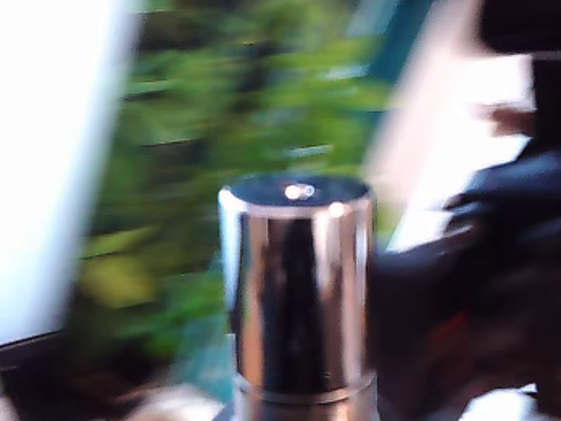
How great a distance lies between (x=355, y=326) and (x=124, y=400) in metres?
0.667

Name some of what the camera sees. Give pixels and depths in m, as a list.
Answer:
- metallic laser pointer [299, 318]: 0.079 m

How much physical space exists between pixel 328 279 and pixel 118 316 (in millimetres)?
595

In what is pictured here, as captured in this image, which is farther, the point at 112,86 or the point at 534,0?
the point at 112,86

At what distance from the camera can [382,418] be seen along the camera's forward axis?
0.106 meters

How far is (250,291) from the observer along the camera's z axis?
0.080 meters

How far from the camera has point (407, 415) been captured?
162 millimetres

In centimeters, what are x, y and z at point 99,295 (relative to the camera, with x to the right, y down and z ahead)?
(-15.0, 7.1, 60.3)

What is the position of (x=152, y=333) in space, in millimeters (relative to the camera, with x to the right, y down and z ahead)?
(-125, 120, 711)

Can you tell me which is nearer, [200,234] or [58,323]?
[58,323]

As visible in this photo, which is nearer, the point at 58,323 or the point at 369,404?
the point at 369,404

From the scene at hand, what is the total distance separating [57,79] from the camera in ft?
1.467

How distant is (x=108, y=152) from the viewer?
20.13 inches

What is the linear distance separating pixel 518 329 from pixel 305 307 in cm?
12.4

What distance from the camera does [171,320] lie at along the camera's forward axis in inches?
27.96

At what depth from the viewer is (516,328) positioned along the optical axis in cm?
18.7

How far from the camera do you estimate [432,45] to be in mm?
1663
